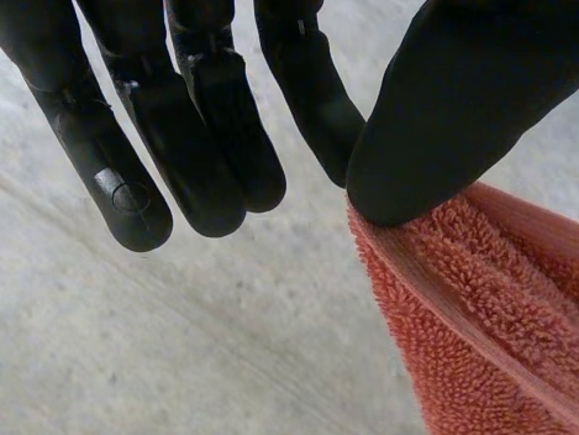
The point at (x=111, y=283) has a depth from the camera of 0.693 m.
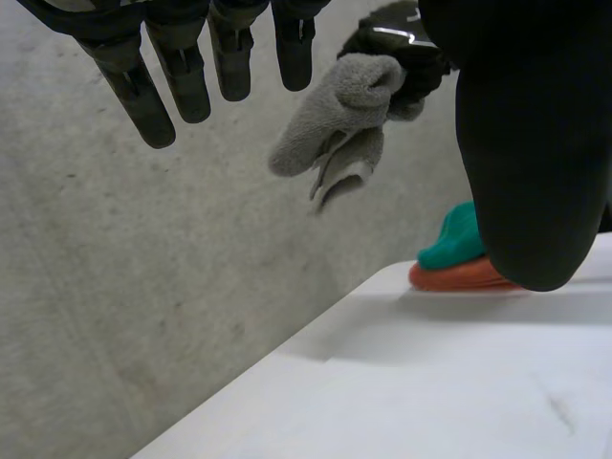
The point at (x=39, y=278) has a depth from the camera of 0.531 m.
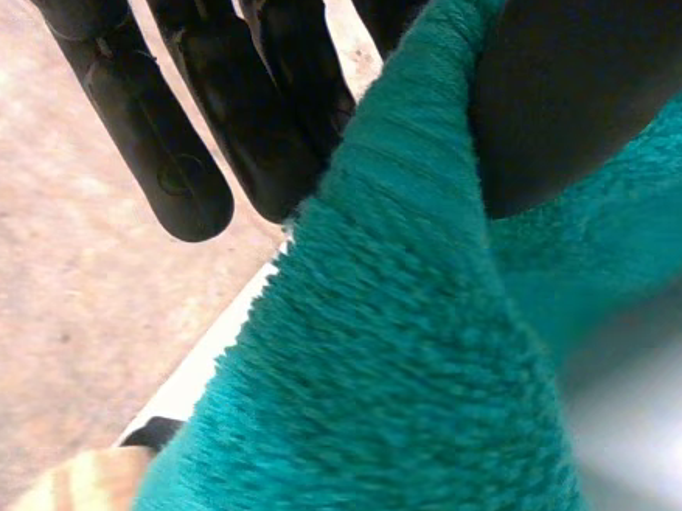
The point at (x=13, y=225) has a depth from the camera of 0.535 m.
